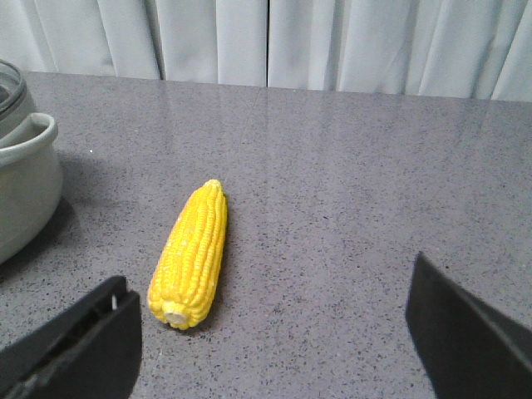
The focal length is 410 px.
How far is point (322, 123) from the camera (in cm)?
62.4
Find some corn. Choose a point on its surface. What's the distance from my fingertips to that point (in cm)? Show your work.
Where the fingertips would meet: at (274, 302), depth ≈ 11.7 cm
Corn: at (181, 290), depth ≈ 30.4 cm
Forward = object depth − fingertip depth = 30.4 − 11.7 = 18.7 cm
Right of the fingertips ≈ -6.4 cm
Down from the fingertips ≈ 4.3 cm
Total distance = √(forward² + right² + down²) = √(18.7² + (-6.4)² + 4.3²) = 20.2 cm
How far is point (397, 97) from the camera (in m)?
0.702
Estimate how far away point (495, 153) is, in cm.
55.7
